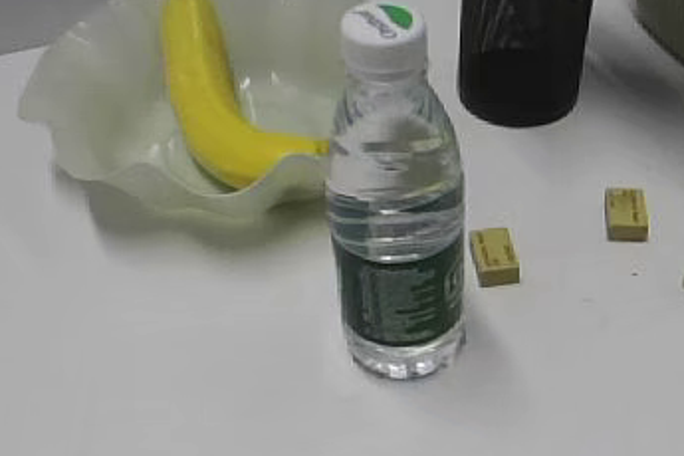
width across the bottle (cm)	5.4
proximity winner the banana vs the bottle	bottle
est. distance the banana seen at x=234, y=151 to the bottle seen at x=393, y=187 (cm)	18.6
